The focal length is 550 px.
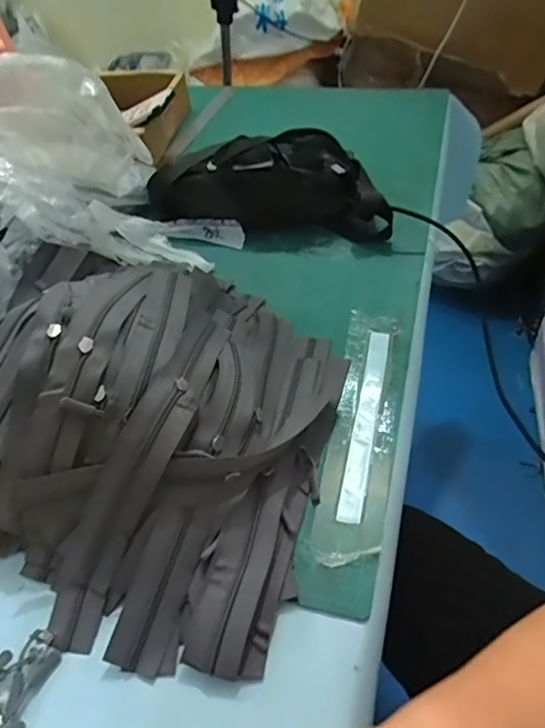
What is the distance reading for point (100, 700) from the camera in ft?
1.212

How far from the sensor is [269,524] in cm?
42.4

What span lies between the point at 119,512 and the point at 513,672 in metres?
0.275

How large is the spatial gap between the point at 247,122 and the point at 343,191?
1.784 feet

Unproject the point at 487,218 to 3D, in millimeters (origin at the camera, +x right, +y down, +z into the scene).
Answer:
(561, -379, 1444)

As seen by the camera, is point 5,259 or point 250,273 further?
point 250,273

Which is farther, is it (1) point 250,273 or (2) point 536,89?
(2) point 536,89

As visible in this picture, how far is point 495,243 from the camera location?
1479 mm

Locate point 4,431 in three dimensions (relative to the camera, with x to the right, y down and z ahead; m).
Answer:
(-0.207, 0.052, 0.426)

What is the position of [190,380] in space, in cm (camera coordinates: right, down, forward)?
(-6.7, 1.3, 45.2)

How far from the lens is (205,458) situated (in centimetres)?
41.5

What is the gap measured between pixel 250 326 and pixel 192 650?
0.980 ft

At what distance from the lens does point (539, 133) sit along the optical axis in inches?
54.00

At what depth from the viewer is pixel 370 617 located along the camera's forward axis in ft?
1.271

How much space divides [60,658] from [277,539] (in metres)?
0.173

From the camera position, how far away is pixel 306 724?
13.84 inches

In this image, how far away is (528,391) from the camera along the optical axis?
4.748 ft

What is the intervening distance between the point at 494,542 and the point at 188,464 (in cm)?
96.1

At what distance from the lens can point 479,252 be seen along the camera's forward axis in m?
1.523

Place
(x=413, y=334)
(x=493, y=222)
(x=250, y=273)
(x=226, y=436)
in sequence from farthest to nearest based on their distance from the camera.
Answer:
(x=493, y=222)
(x=250, y=273)
(x=413, y=334)
(x=226, y=436)

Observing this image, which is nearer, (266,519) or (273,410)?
(266,519)

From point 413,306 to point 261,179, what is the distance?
0.250 metres

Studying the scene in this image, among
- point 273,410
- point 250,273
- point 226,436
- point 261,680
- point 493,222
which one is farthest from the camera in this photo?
point 493,222
